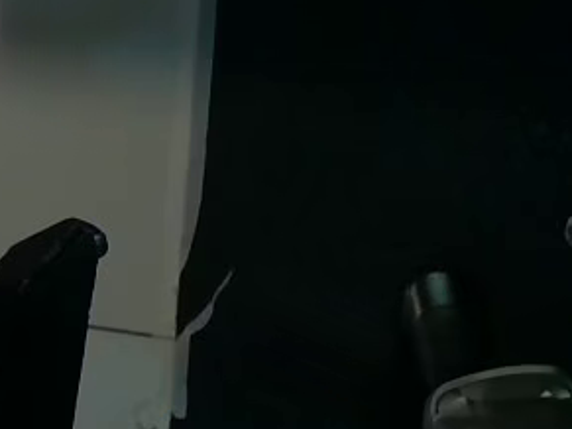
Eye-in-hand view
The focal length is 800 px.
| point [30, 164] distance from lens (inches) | 28.7 |
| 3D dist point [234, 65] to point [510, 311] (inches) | 12.2 |
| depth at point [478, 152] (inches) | 26.2 |
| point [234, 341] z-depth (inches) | 28.0 |
